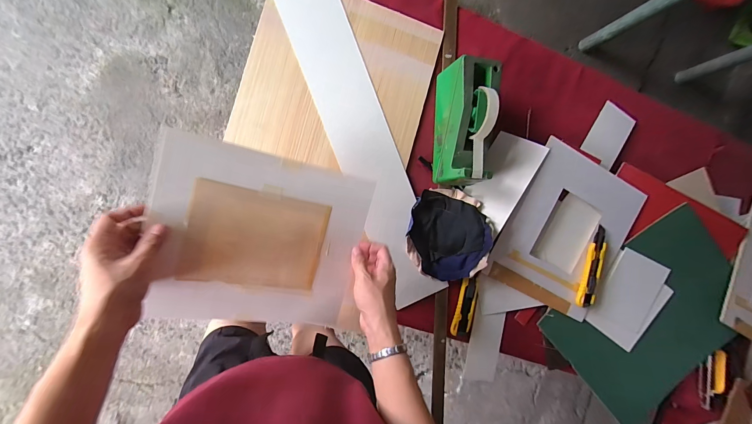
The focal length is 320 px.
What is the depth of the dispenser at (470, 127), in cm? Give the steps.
Edges: (470, 55), (460, 185)
True size ≈ 22.4 cm
Size in the image = sqrt((470 - 460)^2 + (185 - 55)^2) = 130 px
Depth = focal length * true size / size in the image = 320 * 22.4 / 130 = 55.1 cm
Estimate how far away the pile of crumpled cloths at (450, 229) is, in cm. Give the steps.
Edges: (449, 189), (449, 281)
True size ≈ 16.6 cm
Size in the image = 281 - 189 = 92 px
Depth = focal length * true size / size in the image = 320 * 16.6 / 92 = 57.7 cm
